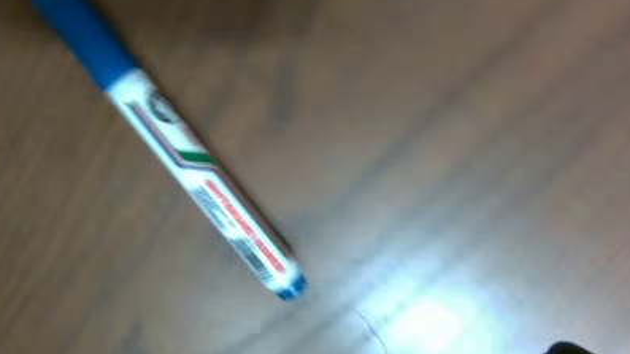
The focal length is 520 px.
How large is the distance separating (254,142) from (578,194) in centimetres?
12.8

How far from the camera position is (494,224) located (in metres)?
0.21

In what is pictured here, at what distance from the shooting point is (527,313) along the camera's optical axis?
0.22 meters

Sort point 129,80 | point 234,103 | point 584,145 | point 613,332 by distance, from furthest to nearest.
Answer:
point 613,332, point 584,145, point 234,103, point 129,80

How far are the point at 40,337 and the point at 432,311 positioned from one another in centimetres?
16.4

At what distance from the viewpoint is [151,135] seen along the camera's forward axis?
0.563 feet

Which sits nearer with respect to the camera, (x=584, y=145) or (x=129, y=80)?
(x=129, y=80)

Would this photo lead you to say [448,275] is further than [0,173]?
Yes

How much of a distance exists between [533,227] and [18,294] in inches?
8.24

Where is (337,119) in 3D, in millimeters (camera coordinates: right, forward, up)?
(8, 194, 21)

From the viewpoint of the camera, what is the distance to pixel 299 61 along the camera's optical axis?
188 mm

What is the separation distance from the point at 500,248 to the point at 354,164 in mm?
70

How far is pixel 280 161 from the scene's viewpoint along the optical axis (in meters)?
0.20

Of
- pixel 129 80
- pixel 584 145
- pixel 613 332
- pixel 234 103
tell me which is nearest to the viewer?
pixel 129 80

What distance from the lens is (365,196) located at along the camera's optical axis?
0.20 meters

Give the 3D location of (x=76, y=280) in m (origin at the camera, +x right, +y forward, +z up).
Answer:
(-0.096, 0.196, -0.041)

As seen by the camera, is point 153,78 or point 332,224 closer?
point 153,78

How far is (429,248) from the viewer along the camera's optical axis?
211 millimetres

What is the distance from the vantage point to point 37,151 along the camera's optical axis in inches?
7.20

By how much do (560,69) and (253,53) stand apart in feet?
0.37

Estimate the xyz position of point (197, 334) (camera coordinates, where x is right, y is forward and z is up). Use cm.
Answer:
(-4.9, 20.7, -6.6)

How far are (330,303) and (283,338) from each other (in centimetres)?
2.5

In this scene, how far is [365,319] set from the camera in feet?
0.70
